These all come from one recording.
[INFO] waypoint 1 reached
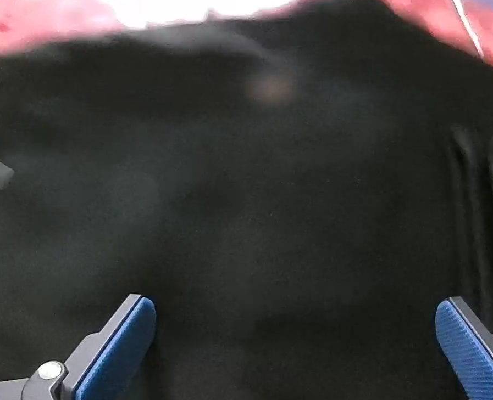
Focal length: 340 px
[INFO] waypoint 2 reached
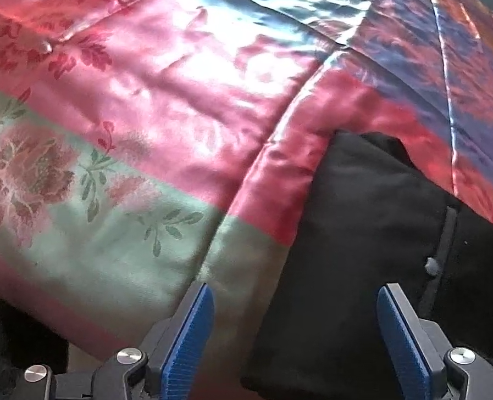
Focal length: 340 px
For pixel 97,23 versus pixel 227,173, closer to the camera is pixel 227,173.
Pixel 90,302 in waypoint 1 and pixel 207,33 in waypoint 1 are 148 mm apart.
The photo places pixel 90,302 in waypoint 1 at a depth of 129 mm.
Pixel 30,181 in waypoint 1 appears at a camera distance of 153 mm.
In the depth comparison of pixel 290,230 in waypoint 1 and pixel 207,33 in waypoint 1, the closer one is pixel 290,230 in waypoint 1.
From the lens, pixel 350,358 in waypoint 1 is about 118 mm away.
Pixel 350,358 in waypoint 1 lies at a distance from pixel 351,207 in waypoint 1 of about 64 mm.
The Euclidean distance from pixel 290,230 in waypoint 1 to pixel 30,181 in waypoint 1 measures 136 mm.
